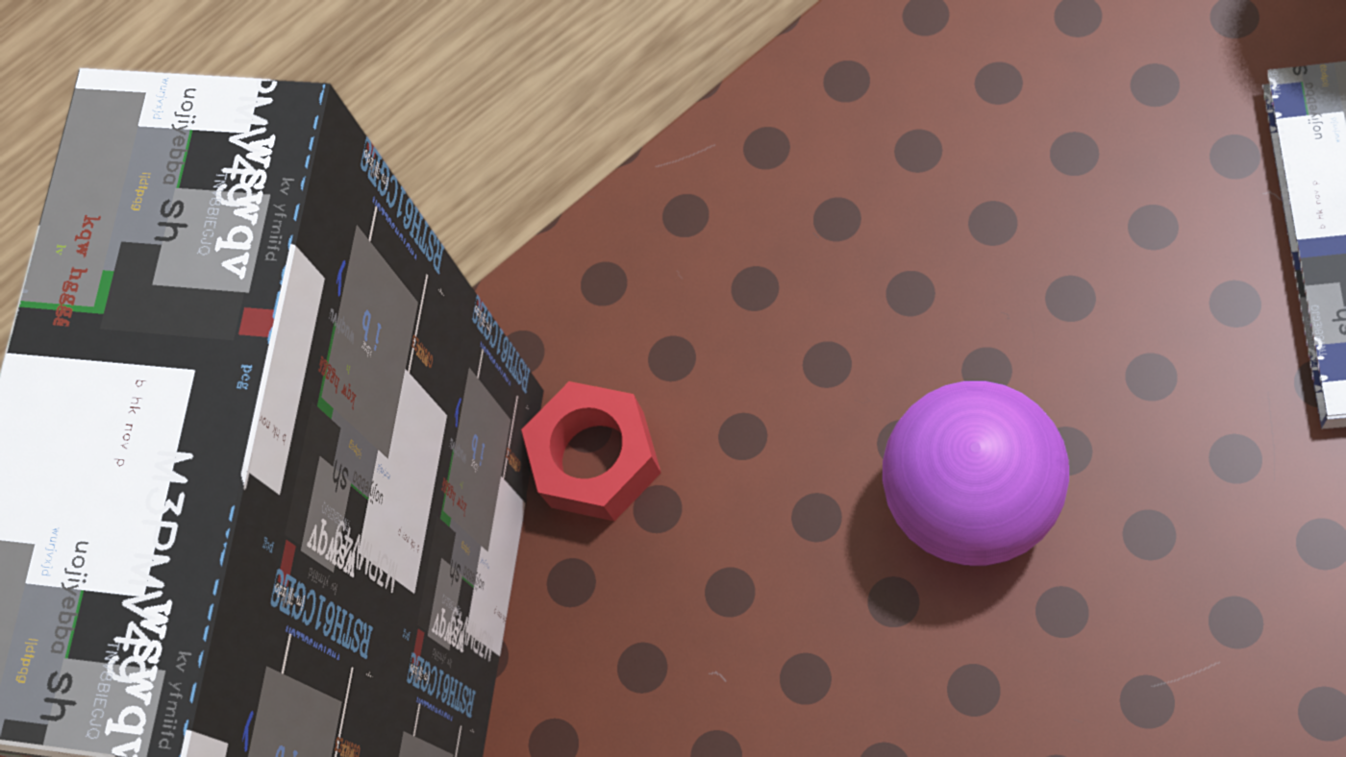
The camera is separated from the nut at (570, 421) by 61.0 cm.
Measured point to point, the nut at (570, 421) and the ball at (975, 473) are 14.1 cm apart.
The ball at (975, 473) has a depth from the camera of 54.0 cm.
Measured from the camera, the point at (416, 160) is 170.1 cm away.
Seen from the camera, the point at (1178, 124) lies at a depth of 62.5 cm.
